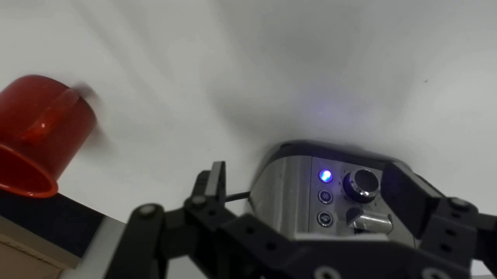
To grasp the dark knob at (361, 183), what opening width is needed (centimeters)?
2.6 centimeters
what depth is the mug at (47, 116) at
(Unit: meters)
0.234 meters
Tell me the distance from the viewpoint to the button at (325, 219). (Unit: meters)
0.213 meters
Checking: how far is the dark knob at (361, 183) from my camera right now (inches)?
8.6 inches
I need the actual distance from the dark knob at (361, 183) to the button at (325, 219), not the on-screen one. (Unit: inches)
1.6 inches
